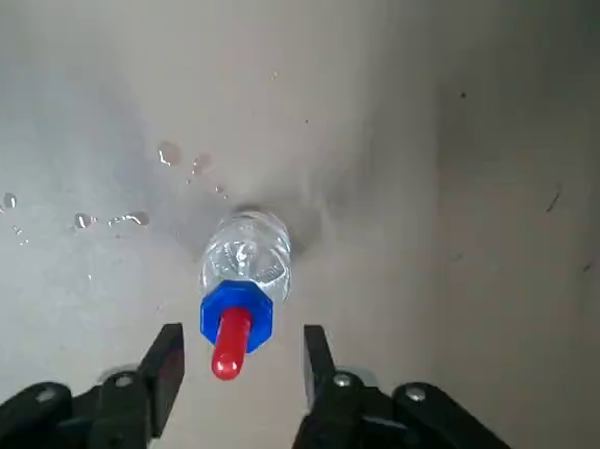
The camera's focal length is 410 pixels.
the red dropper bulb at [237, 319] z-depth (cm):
18.6
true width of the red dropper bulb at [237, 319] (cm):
1.4
